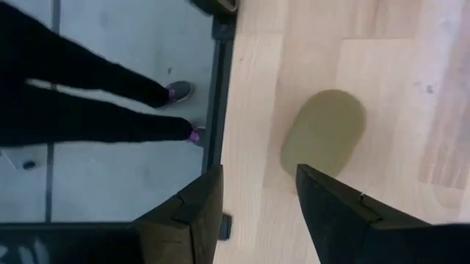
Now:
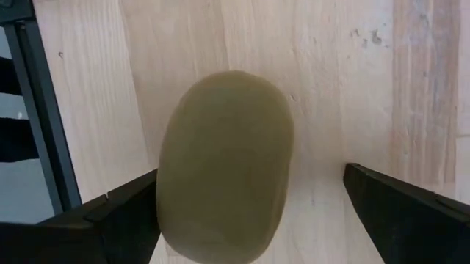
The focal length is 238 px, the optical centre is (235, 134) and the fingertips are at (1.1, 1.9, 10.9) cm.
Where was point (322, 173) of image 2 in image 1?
[373, 163]
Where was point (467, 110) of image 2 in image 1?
out of view
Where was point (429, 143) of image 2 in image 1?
[451, 160]
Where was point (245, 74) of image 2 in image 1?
[346, 92]
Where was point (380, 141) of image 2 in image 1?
[417, 151]
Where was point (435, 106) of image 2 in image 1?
[460, 138]
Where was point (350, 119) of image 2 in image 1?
[400, 133]
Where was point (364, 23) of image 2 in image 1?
[424, 80]
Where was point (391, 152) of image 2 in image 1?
[423, 159]
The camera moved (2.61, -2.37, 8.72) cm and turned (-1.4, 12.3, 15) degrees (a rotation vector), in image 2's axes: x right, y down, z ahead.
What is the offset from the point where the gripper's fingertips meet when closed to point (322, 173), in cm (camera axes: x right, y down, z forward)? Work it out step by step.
Match in image 1: (373, 163)
Lens distortion: small
Corrected for the turn = (373, 163) rotated by (1.4, -12.3, -15) degrees = (314, 128)
Parallax in y = 128 − 173 = -45 px
Pixels from centre = 128 − 134 = -6 px
Depth = (focal length × move down − pixels from centre × move ahead) ÷ parallax = (238 × (-2.37) − (-6) × 8.72) ÷ (-45) = (-564.06 − (-52.32)) ÷ (-45) = -511.74 ÷ (-45) = 11.4 cm
Right of the camera = (x − centre x) × depth ÷ focal length = (322 − 235) × 11.4 ÷ 238 = 4.2 cm
Down from the camera = (y − centre y) × depth ÷ focal length = (173 − 134) × 11.4 ÷ 238 = 1.9 cm
From the fingertips = (right, down, depth) − fingertips = (4.2, 1.9, 11.4) − (1.1, 1.9, 10.9) = (3.1, 0.0, 0.5) cm
Between the fingers? maybe
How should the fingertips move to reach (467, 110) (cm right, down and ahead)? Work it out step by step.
Match in image 1: out of view, so can't triangulate
Estimated depth ≈ 9.5 cm
Right of the camera = (x − centre x) × depth ÷ focal length = (467 − 235) × 9.5 ÷ 238 = 9.3 cm
Down from the camera = (y − centre y) × depth ÷ focal length = (110 − 134) × 9.5 ÷ 238 = -1.0 cm
From the fingertips = (right, down, depth) − fingertips = (9.3, -1.0, 9.5) − (1.1, 1.9, 10.9) = (8.2, -2.9, -1.4) cm
Between the fingers? no
